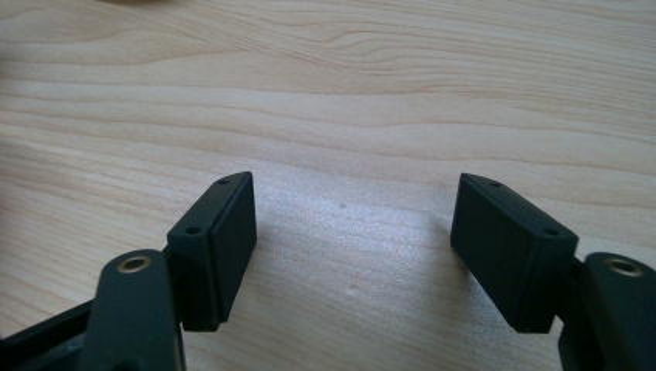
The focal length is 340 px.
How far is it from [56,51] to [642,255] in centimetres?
23.2

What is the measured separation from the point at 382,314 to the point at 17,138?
0.143 m

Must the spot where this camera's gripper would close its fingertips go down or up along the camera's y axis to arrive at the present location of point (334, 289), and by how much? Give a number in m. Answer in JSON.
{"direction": "down", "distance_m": 0.023}

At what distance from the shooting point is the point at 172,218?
107 millimetres

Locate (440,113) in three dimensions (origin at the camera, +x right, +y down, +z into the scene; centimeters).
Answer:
(4.3, -2.7, 12.8)

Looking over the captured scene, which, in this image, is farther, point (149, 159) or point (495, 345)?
point (149, 159)

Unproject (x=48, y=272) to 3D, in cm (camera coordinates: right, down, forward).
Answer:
(-8.2, 2.6, 9.8)

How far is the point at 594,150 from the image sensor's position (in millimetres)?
121

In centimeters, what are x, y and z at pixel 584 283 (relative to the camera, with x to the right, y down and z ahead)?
(4.4, 1.7, 5.7)

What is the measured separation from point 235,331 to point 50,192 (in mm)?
80

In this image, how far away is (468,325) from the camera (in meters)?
0.091

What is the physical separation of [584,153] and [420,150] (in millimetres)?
59

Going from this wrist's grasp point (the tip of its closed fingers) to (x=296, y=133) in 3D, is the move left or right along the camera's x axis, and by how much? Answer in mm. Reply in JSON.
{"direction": "left", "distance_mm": 20}

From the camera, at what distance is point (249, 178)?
8.7cm

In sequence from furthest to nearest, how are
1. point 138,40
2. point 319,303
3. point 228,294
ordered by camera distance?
point 138,40 → point 319,303 → point 228,294

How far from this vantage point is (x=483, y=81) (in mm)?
137

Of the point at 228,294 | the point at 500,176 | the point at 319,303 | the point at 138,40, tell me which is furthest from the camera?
the point at 138,40

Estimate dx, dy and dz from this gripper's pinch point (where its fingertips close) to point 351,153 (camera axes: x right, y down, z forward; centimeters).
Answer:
(0.0, -1.8, 0.7)

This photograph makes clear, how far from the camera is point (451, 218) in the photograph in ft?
0.351

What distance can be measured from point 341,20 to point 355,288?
0.122 metres

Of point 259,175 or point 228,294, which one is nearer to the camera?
point 228,294

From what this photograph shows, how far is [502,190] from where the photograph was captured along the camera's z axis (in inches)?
3.06

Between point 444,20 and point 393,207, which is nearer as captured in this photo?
point 393,207

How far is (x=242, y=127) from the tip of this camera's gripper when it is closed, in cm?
5.1

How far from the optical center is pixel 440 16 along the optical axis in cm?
15.8

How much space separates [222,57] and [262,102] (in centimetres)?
3.2

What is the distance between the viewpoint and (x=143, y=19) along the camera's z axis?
15.6 centimetres
